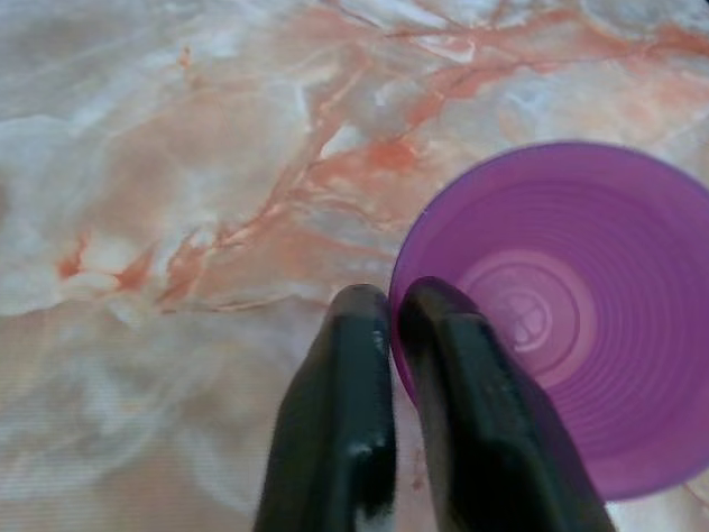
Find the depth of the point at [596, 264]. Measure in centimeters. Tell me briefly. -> The z-distance from the camera to the point at [596, 264] is 13.9 centimeters.
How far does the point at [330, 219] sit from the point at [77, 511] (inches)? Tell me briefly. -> The Euclidean distance from the point at [77, 511] to the point at [330, 219] measures 5.4 inches.
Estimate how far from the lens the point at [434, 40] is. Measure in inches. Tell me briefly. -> Measured from the camera, the point at [434, 40] is 11.8 inches away.
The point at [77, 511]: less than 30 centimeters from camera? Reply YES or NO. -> YES
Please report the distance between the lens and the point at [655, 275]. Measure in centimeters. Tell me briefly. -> Relative to the camera, the point at [655, 275] sits at a depth of 12.7 centimeters.
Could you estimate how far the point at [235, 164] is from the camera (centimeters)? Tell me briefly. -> Looking through the camera, the point at [235, 164] is about 21.5 centimeters away.
